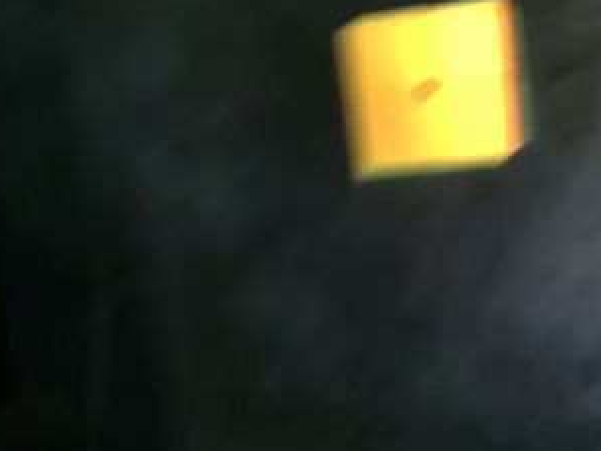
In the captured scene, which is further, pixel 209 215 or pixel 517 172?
pixel 209 215

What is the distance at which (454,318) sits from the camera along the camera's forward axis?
0.267 m

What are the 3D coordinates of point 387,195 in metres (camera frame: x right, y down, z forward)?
(0.036, -0.012, 0.265)

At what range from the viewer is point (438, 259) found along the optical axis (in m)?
0.264

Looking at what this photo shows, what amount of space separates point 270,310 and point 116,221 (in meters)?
0.083

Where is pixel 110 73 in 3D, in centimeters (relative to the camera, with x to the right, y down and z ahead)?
(-8.2, -6.7, 30.1)

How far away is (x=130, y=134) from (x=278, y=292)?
9.6 cm

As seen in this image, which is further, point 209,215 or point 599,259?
point 209,215

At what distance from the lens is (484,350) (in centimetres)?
26.4

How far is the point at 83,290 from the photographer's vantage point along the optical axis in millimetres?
333

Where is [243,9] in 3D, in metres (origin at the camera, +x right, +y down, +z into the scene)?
(-0.022, -0.088, 0.270)

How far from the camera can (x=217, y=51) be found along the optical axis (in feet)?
0.915

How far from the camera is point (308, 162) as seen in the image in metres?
0.274

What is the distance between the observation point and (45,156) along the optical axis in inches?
12.68

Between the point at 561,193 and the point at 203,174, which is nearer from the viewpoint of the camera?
the point at 561,193

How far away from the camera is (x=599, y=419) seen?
25.3 centimetres

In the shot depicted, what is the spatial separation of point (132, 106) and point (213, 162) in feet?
0.148

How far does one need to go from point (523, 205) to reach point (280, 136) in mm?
102

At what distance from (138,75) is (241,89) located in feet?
0.161

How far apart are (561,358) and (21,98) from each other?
25.9 centimetres

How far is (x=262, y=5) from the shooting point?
267 millimetres
